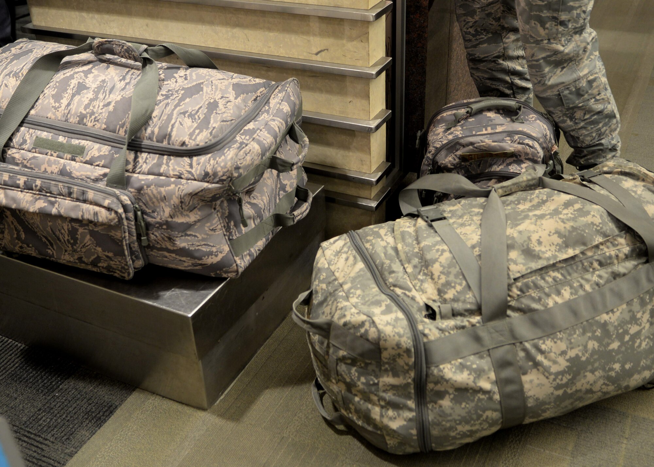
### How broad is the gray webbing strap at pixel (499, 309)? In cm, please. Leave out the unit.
4.7

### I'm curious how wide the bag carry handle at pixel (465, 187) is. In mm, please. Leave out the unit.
44

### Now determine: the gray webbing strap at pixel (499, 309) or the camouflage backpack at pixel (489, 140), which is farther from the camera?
camouflage backpack

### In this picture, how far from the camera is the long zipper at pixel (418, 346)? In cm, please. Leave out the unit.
157.5

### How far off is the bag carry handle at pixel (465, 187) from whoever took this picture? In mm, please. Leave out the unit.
1786

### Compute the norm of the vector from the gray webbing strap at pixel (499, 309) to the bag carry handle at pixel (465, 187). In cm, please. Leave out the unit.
29.8

